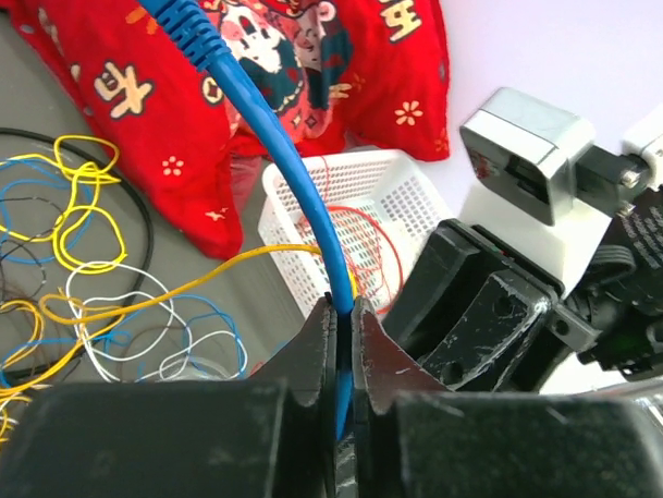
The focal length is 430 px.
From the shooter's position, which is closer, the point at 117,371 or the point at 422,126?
the point at 117,371

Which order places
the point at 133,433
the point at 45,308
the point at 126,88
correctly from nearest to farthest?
the point at 133,433 → the point at 45,308 → the point at 126,88

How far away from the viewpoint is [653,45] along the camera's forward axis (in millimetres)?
536

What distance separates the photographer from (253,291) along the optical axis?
1.811ft

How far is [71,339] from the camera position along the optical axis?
15.64 inches

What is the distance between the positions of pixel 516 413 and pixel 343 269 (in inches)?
3.58

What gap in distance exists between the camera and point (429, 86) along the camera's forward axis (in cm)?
66.2

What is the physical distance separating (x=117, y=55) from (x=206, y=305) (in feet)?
0.974

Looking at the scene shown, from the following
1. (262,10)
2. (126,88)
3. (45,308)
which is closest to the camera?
(45,308)

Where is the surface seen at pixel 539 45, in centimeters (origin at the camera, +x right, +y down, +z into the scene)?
(30.5, -29.8, 61.2)

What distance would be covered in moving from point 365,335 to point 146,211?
1.530ft

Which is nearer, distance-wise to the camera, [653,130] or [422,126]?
[653,130]

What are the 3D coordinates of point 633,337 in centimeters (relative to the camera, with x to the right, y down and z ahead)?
(16.3, 4.8, 22.2)

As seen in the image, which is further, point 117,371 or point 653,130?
point 117,371

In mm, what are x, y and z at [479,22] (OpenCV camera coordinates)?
(228, -348, 647)

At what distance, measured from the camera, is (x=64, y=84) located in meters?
0.524

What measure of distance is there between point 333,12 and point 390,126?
19.3cm

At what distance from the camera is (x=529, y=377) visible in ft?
0.597

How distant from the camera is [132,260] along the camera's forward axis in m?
0.473

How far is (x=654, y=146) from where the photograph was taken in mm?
139

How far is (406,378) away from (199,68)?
8.0 cm

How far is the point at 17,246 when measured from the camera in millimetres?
408

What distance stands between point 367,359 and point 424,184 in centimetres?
68.6
